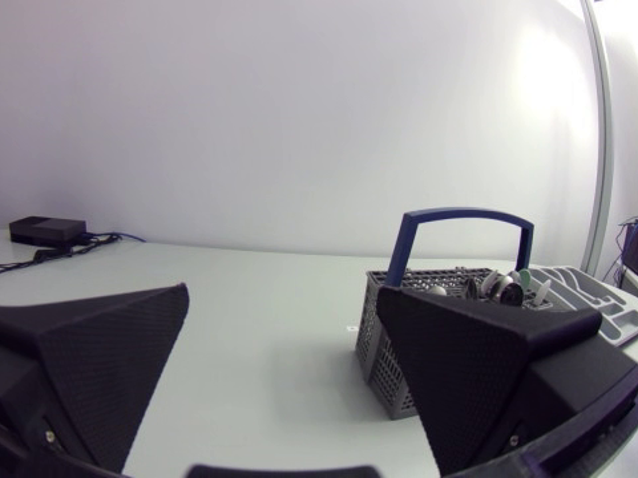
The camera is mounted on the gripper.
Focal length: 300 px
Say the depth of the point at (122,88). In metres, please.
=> 0.622 meters.
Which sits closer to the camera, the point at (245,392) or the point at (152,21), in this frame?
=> The point at (245,392).
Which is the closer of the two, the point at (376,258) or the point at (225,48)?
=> The point at (225,48).
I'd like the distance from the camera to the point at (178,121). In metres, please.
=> 0.679 meters.
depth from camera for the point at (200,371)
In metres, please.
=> 0.318 meters.
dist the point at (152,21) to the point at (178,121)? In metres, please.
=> 0.326 meters.
